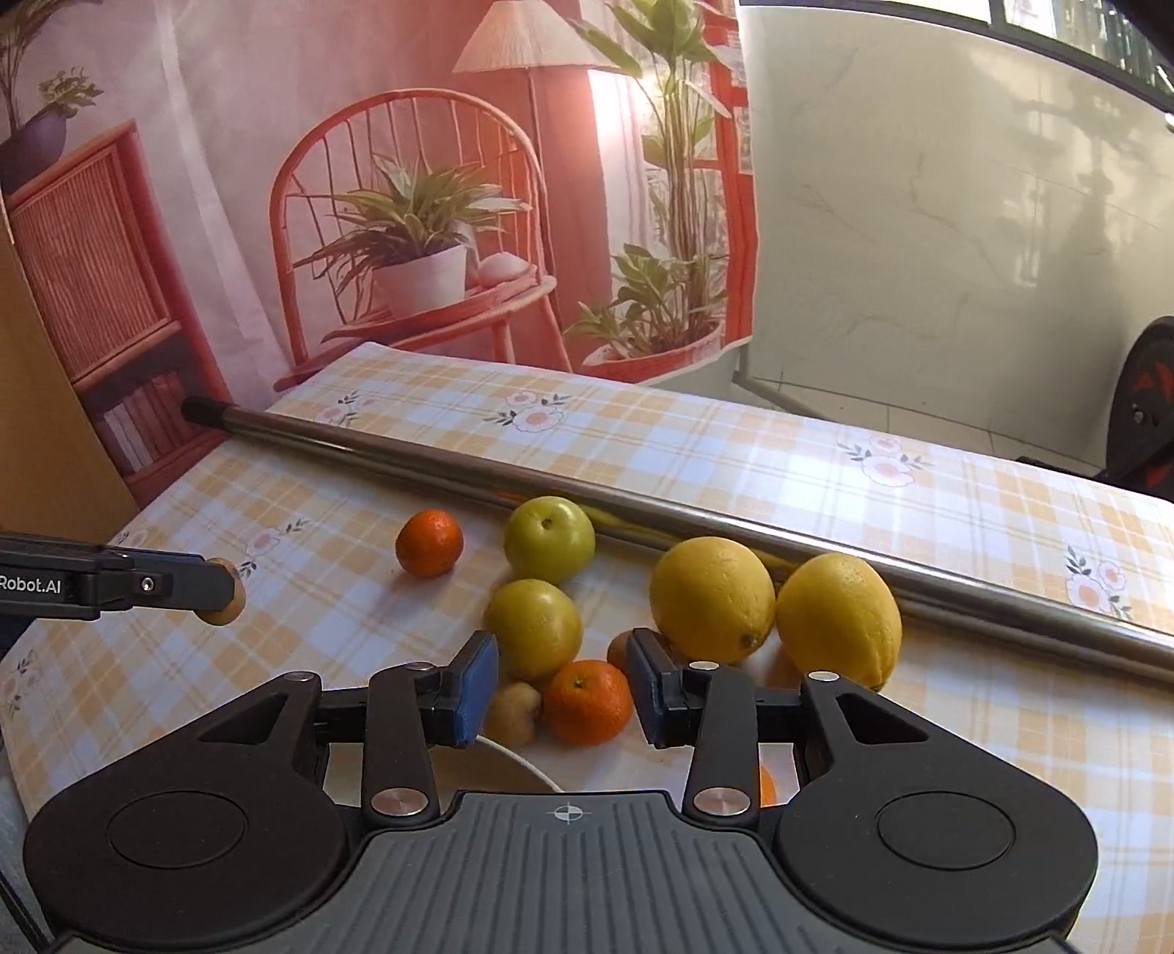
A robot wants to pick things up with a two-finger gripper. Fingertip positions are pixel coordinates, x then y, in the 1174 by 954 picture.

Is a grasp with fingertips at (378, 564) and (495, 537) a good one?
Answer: Yes

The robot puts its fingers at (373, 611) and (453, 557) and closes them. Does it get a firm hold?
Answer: No

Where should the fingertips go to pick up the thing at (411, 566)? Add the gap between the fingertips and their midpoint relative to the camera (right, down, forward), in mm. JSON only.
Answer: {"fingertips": [[369, 576], [504, 542]], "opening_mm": 84, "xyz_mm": [-74, 27, 313]}

